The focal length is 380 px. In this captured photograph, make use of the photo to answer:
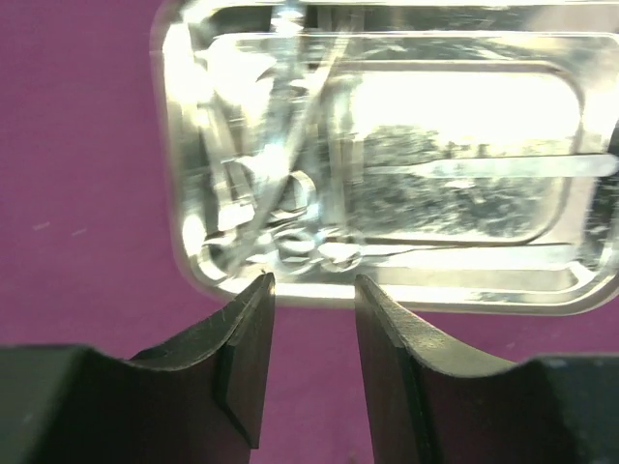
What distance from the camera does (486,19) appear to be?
17.7 centimetres

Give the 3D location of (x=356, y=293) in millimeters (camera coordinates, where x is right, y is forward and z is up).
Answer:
(14, 137, -20)

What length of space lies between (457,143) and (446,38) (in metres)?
0.050

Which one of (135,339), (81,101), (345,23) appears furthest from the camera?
(135,339)

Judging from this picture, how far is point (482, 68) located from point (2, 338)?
33.9 cm

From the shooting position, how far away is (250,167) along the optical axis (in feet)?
0.672

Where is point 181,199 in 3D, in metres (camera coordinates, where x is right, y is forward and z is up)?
(-0.077, 0.214, 0.022)

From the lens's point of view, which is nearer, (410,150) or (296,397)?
(410,150)

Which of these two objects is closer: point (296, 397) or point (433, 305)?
point (433, 305)

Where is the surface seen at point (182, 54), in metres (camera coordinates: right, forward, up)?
(-0.067, 0.189, 0.092)

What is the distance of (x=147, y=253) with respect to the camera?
22.8 centimetres

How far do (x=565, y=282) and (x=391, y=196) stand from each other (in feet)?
0.366

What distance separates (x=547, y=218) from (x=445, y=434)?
0.187 m

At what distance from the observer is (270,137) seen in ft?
0.654

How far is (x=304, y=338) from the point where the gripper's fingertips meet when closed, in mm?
100

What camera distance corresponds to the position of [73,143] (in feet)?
0.691

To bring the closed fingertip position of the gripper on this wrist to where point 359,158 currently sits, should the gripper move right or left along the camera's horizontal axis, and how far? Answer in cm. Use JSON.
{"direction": "right", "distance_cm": 2.4}

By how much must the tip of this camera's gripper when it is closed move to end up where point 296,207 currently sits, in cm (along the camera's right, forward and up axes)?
(-1.0, 6.1, 3.5)

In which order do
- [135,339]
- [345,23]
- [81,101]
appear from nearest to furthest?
[345,23]
[81,101]
[135,339]

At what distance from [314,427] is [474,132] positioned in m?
0.212

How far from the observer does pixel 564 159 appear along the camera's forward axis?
0.194 metres

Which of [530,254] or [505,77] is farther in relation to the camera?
[530,254]

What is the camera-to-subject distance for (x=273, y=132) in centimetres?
19.9

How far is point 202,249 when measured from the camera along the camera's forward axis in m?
0.222

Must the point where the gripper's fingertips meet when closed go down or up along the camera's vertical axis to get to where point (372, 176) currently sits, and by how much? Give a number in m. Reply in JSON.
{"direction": "up", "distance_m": 0.051}

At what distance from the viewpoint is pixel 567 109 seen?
0.612ft
